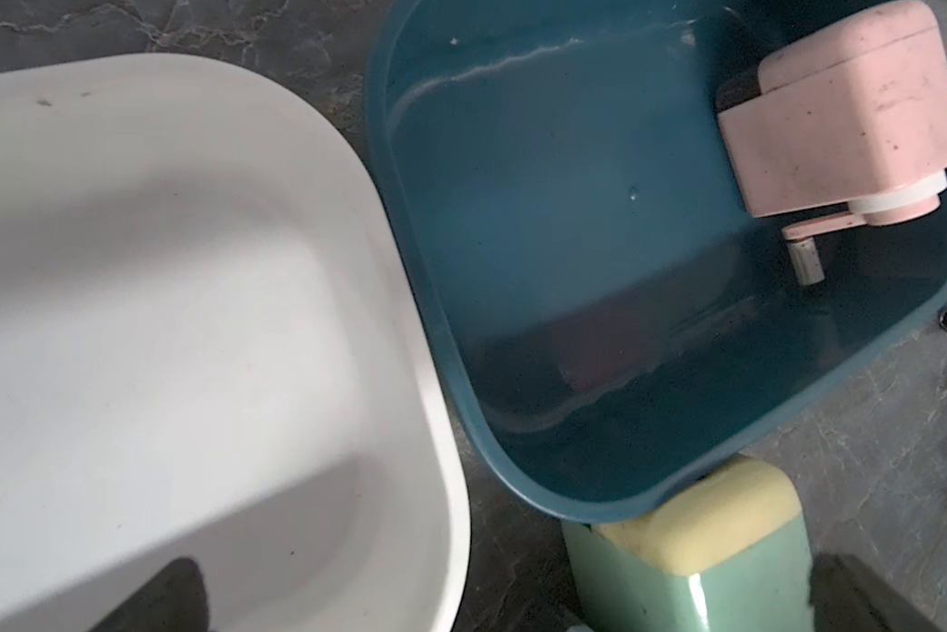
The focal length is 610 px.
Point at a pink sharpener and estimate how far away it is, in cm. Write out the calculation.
Pixel: (849, 134)
Edges: (797, 41), (907, 219)
Span in pixels = sqrt((907 - 797)^2 + (219 - 41)^2) = 209 px
True span: about 7.8 cm
Depth = focal length * true span / span in pixels = 610 * 7.8 / 209 = 22.8 cm
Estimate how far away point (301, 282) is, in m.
0.209
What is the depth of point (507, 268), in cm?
24.1
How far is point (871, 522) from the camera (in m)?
0.312
